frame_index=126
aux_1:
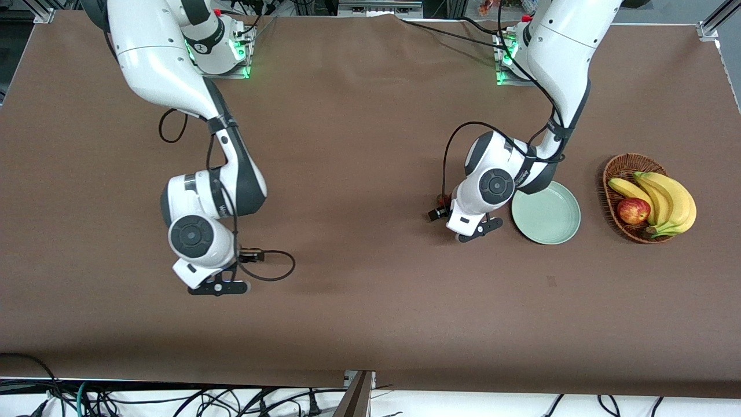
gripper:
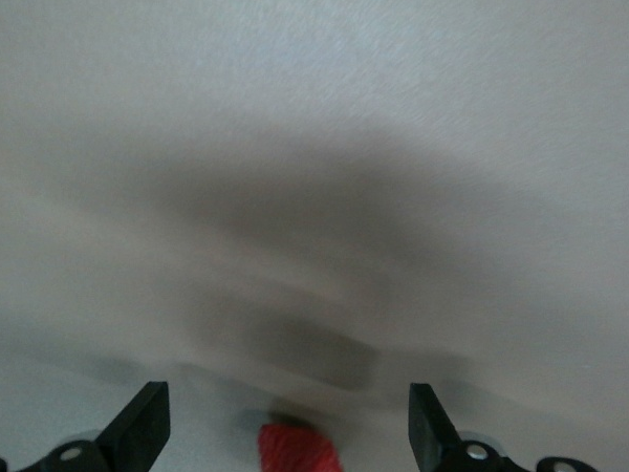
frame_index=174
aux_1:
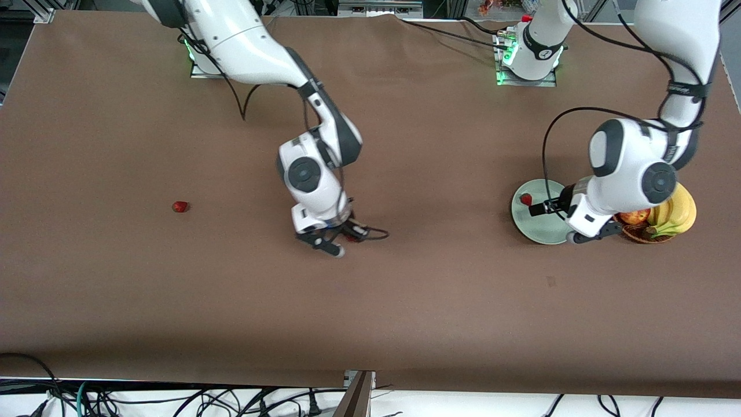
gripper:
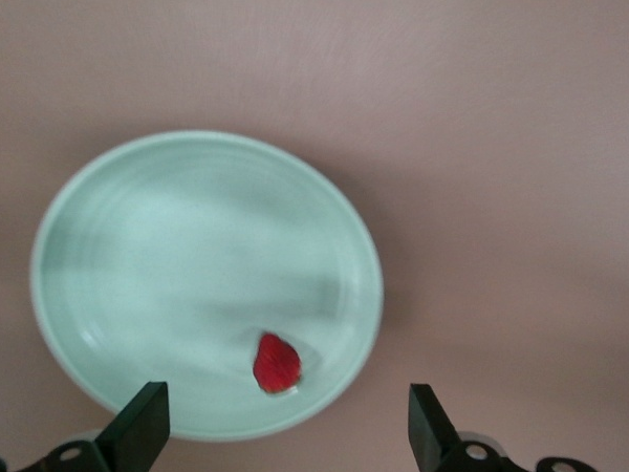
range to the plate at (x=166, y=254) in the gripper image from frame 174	24.7 centimeters
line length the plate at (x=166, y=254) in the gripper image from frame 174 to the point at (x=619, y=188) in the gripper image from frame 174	28.5 centimeters
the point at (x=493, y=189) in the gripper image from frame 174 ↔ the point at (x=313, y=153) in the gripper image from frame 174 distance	11.3 centimeters
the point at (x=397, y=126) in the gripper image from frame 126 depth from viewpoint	13.0 centimeters
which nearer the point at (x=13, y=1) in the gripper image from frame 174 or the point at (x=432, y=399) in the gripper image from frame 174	the point at (x=432, y=399) in the gripper image from frame 174
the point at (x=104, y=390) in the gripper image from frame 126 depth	16.2 centimeters
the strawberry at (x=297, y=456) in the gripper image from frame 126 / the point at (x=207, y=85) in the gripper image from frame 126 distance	13.9 centimeters
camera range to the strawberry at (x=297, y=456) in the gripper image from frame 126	15.6 centimeters
